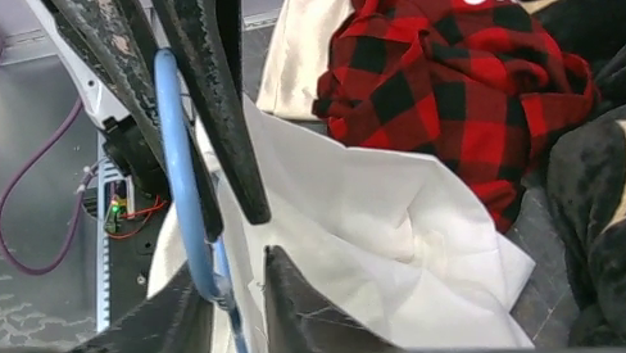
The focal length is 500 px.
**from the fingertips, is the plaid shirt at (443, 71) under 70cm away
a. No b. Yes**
b

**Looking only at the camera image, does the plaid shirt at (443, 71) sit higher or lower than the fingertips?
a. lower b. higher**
b

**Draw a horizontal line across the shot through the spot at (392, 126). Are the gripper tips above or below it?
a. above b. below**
b

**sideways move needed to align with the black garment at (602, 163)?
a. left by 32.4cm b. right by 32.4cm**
b

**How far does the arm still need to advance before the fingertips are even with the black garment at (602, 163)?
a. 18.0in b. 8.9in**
b

